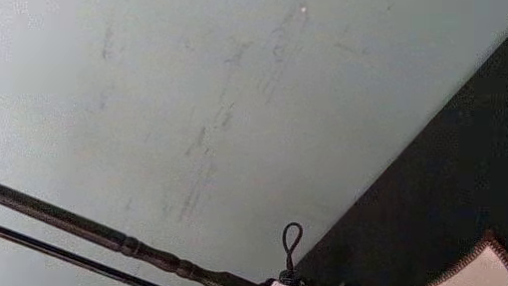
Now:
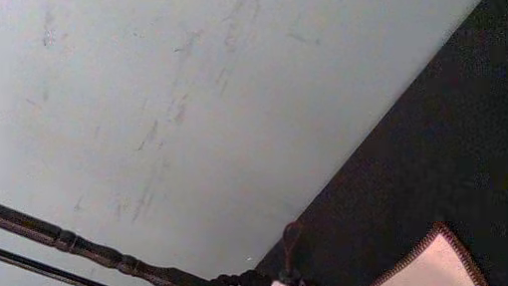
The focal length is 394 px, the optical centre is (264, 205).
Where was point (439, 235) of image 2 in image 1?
[488, 248]
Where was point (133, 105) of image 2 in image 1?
[183, 112]
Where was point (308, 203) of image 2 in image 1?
[348, 206]
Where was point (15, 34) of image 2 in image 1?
[77, 48]
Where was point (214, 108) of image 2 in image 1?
[260, 115]
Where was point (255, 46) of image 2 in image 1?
[302, 56]
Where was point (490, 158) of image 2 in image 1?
out of view
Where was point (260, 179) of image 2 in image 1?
[302, 183]
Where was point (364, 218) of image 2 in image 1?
[407, 225]
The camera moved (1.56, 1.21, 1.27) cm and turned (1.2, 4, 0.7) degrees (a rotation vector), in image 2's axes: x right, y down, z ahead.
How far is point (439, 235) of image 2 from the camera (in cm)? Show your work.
In image 1: (488, 248)
Lens distortion: small
Corrected for the turn = (488, 248) rotated by (-1.2, -4, -0.7) degrees = (454, 252)
Shift in y = 252 - 235 = 17 px
Pixels from centre = 252 - 205 = 47 px
Depth = (focal length * move down - pixels from centre * move ahead) / shift = (394 * 1.21 - 47 * 1.27) / 17 = (476.74 - 59.69) / 17 = 417.05 / 17 = 24.5 cm
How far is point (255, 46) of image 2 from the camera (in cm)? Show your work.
In image 1: (302, 56)
Lens distortion: small
Corrected for the turn = (302, 56) rotated by (-1.2, -4, -0.7) degrees = (272, 66)
Shift in y = 66 - 46 = 20 px
Pixels from centre = 66 - 205 = -139 px
Depth = (focal length * move down - pixels from centre * move ahead) / shift = (394 * 1.21 - (-139) * 1.27) / 20 = (476.74 - (-176.53)) / 20 = 653.27 / 20 = 32.7 cm
